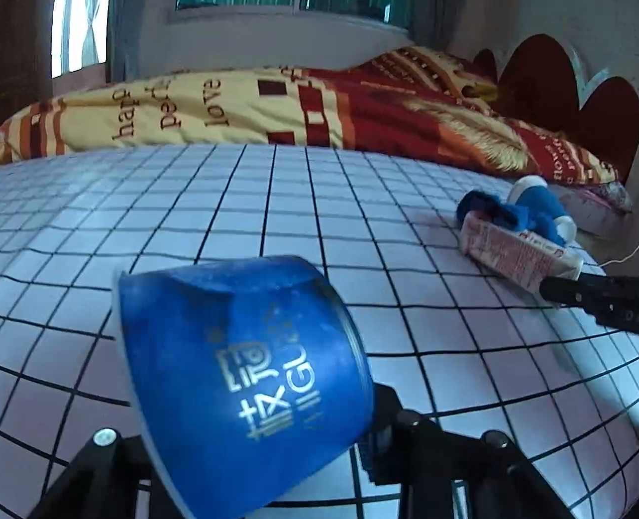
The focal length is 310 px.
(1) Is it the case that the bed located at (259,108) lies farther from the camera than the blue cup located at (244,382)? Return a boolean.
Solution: True
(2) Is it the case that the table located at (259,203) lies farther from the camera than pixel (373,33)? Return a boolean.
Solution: False
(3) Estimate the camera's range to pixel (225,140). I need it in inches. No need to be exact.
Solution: 18 inches
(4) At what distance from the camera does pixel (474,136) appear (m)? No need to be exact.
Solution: 0.51 metres
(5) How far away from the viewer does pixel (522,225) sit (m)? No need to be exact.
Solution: 0.23 metres
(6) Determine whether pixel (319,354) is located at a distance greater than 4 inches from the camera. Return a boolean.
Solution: False
